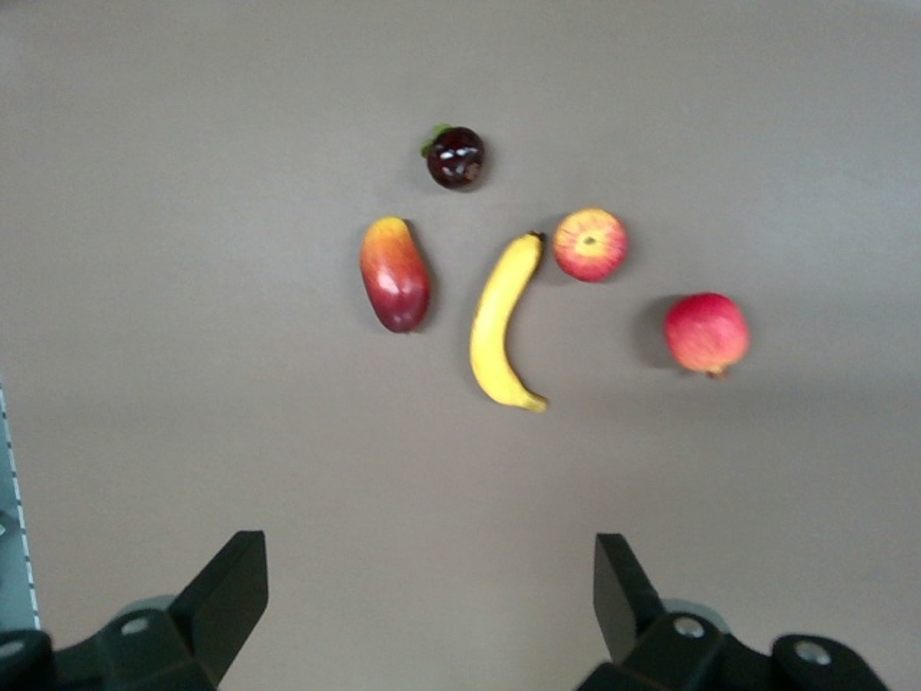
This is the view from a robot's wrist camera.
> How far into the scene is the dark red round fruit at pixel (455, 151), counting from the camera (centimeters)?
approx. 54.9 centimeters
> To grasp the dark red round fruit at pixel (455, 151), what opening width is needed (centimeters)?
approx. 5.7 centimeters
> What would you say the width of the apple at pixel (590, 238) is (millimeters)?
approx. 70 millimeters
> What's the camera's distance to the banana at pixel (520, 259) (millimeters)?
approx. 570 millimeters
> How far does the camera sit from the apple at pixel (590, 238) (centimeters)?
approx. 53.2 centimeters
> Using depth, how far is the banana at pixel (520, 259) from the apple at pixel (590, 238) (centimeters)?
approx. 7.5 centimeters
